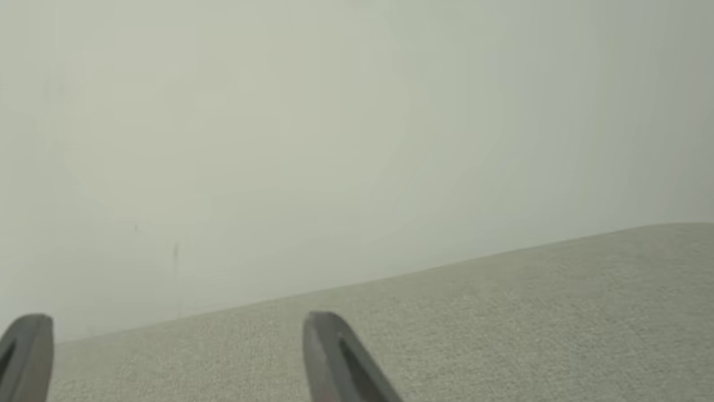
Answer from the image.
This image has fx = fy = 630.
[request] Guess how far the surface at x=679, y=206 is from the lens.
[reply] 671 mm
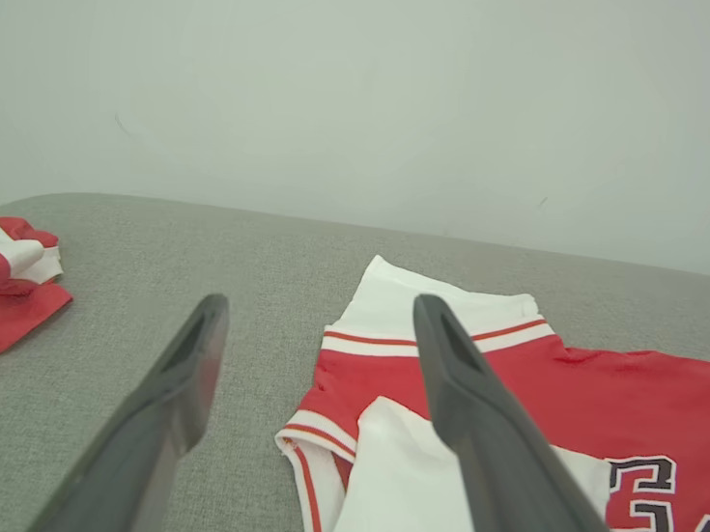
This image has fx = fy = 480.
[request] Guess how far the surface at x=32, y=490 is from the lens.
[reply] 201 mm
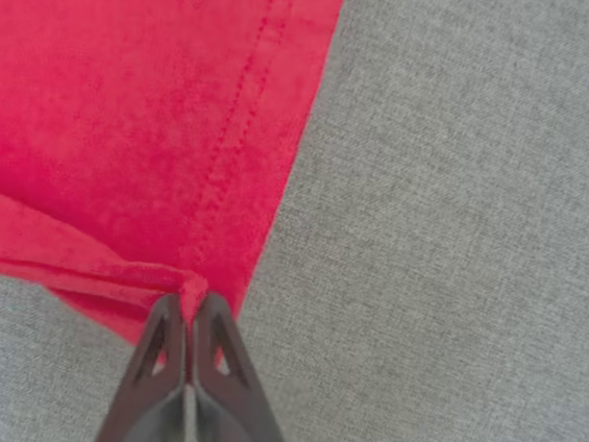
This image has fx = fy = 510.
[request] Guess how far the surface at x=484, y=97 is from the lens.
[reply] 163 mm
